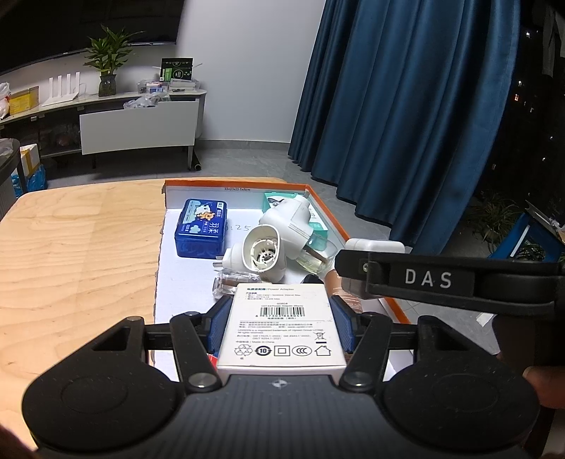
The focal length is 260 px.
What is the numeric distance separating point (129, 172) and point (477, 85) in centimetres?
170.2

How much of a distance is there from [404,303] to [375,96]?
0.98m

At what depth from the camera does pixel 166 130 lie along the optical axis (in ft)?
3.66

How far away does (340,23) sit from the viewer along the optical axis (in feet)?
3.70

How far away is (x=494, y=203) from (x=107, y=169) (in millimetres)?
2773

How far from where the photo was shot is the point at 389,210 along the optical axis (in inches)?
49.56

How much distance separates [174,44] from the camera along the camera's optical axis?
3.702 feet

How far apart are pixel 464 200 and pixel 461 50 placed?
612mm

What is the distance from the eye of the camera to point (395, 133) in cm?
104.9

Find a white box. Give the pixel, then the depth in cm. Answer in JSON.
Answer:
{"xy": [281, 327], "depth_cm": 10.5}

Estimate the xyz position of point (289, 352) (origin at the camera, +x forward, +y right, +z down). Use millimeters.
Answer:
(90, 3, 41)

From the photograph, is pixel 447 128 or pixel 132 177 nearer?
pixel 447 128

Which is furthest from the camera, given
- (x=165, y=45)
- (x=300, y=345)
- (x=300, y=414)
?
(x=165, y=45)

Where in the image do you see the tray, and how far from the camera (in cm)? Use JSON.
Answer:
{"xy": [320, 203], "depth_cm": 38.9}

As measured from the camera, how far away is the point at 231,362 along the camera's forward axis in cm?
8.6

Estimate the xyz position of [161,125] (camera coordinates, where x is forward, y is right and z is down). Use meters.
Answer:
(1.085, -0.578, -0.559)

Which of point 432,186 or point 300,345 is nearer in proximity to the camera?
point 300,345

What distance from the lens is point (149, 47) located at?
111.0cm

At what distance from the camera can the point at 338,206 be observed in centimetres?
139.8
